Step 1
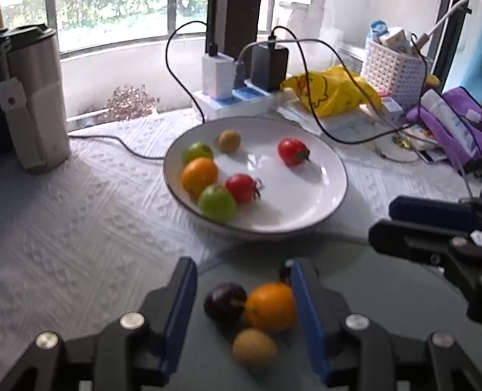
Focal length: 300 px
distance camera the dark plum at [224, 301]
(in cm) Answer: 17.3 cm.
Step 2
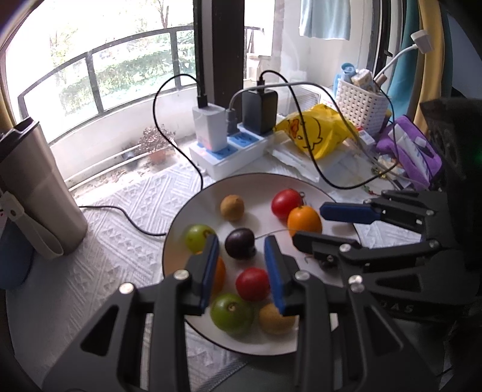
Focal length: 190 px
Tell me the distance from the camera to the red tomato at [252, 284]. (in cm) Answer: 12.1 cm.
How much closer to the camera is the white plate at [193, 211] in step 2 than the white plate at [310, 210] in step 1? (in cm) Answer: 9.3 cm.
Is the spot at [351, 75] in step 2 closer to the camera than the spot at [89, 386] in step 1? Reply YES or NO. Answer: NO.
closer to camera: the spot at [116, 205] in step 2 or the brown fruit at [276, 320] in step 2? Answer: The brown fruit at [276, 320] in step 2.
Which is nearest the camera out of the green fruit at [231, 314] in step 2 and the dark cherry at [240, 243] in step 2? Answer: The green fruit.
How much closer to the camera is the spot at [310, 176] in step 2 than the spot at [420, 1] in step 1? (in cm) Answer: 91.4 cm.
